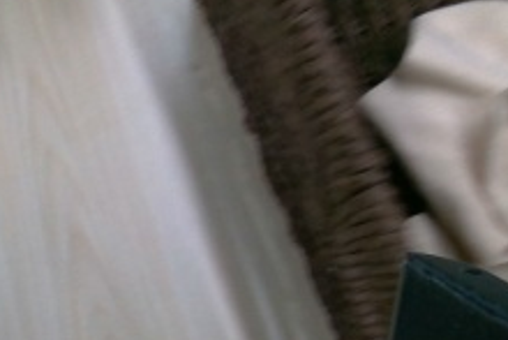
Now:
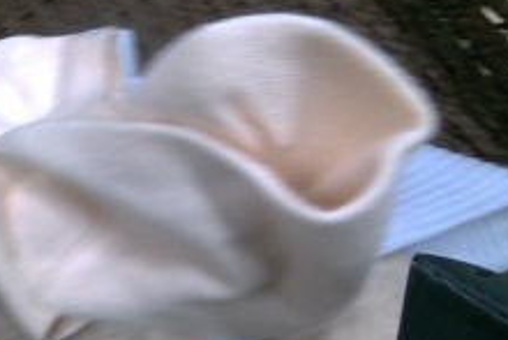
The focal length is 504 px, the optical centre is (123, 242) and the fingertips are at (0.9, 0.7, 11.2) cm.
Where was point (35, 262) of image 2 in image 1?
out of view
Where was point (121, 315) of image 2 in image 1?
out of view
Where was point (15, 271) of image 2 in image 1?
[482, 194]
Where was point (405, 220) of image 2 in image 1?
out of view
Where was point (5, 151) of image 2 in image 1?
out of view
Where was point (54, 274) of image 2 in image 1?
out of view
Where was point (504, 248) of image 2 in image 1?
out of view
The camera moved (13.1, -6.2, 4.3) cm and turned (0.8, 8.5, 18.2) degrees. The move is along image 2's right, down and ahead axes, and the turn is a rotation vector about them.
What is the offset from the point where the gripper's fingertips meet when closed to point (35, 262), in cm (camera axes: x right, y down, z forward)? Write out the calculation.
In image 1: out of view, so can't triangulate
Depth: about 16.3 cm
Right of the camera = (x - centre x) * depth / focal length = (35 - 123) * 16.3 / 504 = -2.8 cm
Down from the camera = (y - centre y) * depth / focal length = (262 - 242) * 16.3 / 504 = 0.6 cm
Offset = (right, down, depth) - fingertips = (-2.8, 0.6, 16.3) - (0.9, 0.7, 11.2) = (-3.7, -0.1, 5.1) cm
Would the fingertips close on that exact spot? no
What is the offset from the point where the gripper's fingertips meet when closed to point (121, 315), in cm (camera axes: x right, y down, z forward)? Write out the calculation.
In image 1: out of view, so can't triangulate
Depth: about 15.7 cm
Right of the camera = (x - centre x) * depth / focal length = (121 - 123) * 15.7 / 504 = -0.1 cm
Down from the camera = (y - centre y) * depth / focal length = (315 - 242) * 15.7 / 504 = 2.3 cm
Offset = (right, down, depth) - fingertips = (-0.1, 2.3, 15.7) - (0.9, 0.7, 11.2) = (-1.0, 1.6, 4.5) cm
Would the fingertips close on that exact spot? no
